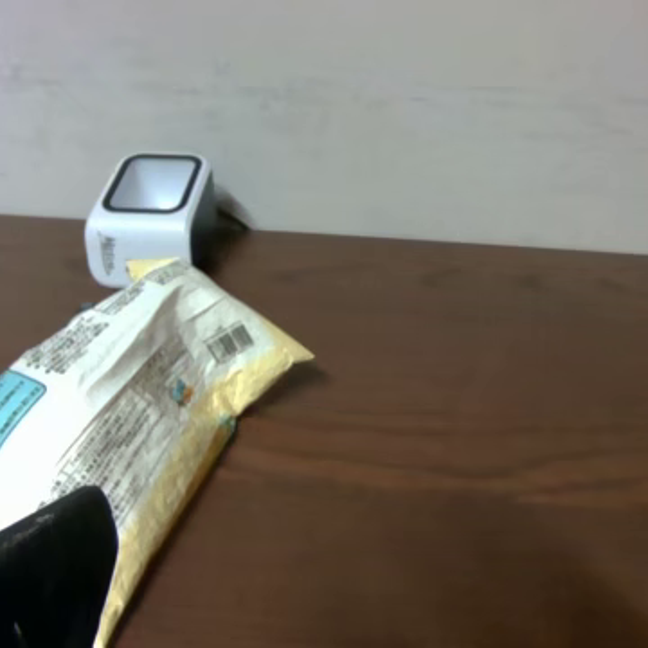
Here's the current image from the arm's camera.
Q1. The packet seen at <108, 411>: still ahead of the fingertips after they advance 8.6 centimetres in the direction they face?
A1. yes

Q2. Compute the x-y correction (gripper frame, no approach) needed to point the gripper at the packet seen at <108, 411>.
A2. 137 millimetres to the left and 81 millimetres down

